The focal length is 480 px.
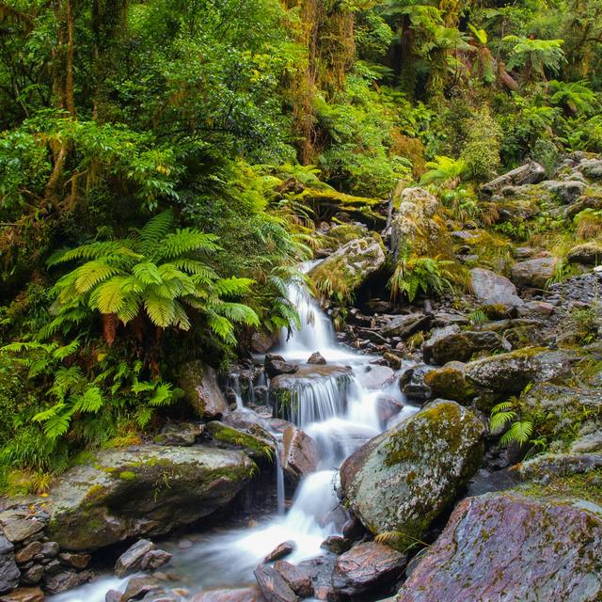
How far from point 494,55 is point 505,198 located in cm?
1130

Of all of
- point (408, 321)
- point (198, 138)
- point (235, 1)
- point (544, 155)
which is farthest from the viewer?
point (544, 155)

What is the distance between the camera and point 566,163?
16734 millimetres

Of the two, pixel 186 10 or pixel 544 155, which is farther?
pixel 544 155

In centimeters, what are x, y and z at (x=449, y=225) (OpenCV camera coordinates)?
(395, -202, 1281)

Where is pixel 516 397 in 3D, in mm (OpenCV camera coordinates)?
(2319, 1036, 5160)

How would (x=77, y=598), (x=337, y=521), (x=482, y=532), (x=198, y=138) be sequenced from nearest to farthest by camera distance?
(x=482, y=532) < (x=77, y=598) < (x=337, y=521) < (x=198, y=138)

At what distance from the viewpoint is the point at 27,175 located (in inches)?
215

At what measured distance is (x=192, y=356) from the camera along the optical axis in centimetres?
572

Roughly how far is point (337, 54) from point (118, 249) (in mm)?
12359

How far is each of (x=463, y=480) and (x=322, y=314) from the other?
539 cm

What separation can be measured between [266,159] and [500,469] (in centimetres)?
530

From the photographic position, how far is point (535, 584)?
8.50 feet

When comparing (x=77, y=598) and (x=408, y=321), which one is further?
(x=408, y=321)

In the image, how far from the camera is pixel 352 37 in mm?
15141

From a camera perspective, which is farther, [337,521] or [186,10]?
[186,10]

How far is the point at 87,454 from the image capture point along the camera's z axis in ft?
15.3

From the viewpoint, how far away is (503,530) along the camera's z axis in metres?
2.94

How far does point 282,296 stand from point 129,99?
3.39 m

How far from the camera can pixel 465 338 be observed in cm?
719

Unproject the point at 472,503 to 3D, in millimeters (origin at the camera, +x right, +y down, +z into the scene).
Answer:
(1154, 1362, 3229)

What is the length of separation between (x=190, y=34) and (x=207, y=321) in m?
4.21

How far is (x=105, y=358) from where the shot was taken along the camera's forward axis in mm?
5066
